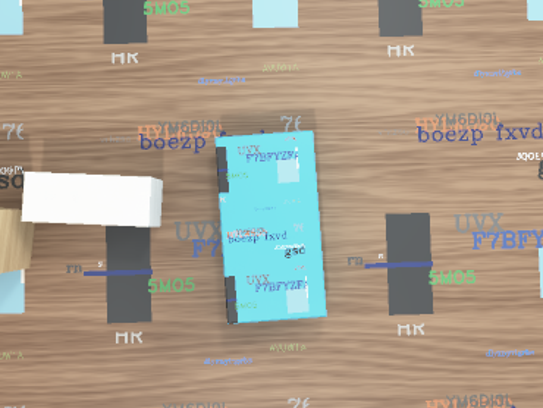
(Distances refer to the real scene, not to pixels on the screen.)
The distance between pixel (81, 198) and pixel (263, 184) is 10.3 centimetres.
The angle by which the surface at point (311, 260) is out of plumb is 90 deg.
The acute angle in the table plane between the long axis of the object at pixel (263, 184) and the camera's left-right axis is 86 deg.
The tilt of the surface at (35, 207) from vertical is 90 deg.
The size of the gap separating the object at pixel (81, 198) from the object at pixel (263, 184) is 3.6 centimetres.
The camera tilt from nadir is 2 deg.
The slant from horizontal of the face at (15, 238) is 90 deg.
